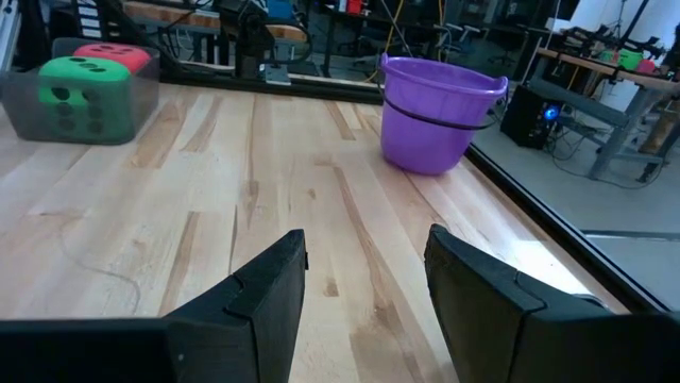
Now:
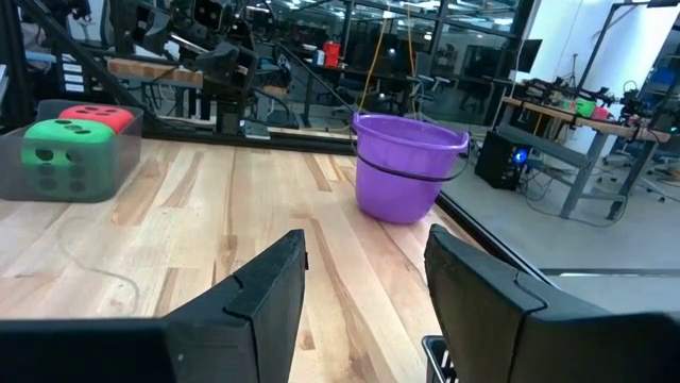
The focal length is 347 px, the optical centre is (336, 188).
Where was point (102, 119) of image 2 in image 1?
[117, 58]
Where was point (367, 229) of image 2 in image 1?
[392, 179]
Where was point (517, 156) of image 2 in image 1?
[548, 113]
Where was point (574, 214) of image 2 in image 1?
[603, 175]
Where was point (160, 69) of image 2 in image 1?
[177, 13]
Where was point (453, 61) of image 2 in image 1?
[484, 8]
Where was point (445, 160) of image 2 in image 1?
[481, 106]
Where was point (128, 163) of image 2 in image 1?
[146, 105]
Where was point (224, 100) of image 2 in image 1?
[243, 42]
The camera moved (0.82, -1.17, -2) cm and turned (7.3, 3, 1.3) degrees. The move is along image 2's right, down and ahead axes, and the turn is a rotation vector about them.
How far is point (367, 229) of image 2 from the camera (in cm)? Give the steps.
Match in image 1: (392, 179)
Lens distortion: small
Without the rotation = (392, 179) rotated by (-7.3, -3, -1.3) degrees = (374, 222)
Parallax in x = 374 - 367 = 7 px, too small to triangulate
Depth by eye: about 48.7 cm
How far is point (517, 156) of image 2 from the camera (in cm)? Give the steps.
Match in image 1: (548, 113)
Lens distortion: small
Without the rotation = (548, 113) rotated by (-7.3, -3, -1.3) degrees = (519, 155)
Parallax in x = 519 - 517 = 2 px, too small to triangulate
Depth by eye: about 320.0 cm
